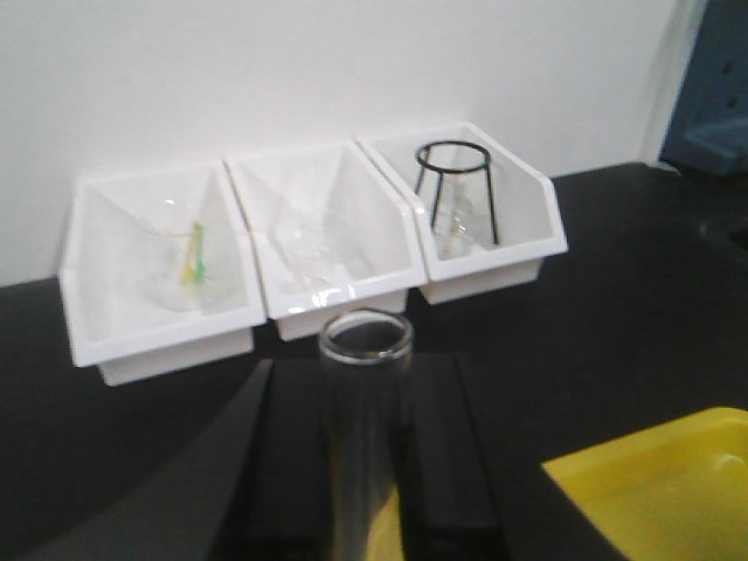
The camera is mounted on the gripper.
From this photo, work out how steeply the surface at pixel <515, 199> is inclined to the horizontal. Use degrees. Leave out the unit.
82
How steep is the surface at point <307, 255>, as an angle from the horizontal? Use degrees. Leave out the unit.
3
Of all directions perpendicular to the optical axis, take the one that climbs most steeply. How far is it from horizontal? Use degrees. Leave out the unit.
53
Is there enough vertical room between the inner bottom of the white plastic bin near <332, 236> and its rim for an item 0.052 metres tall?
yep
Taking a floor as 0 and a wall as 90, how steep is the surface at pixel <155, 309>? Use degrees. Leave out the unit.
11
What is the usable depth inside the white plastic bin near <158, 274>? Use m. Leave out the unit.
0.103
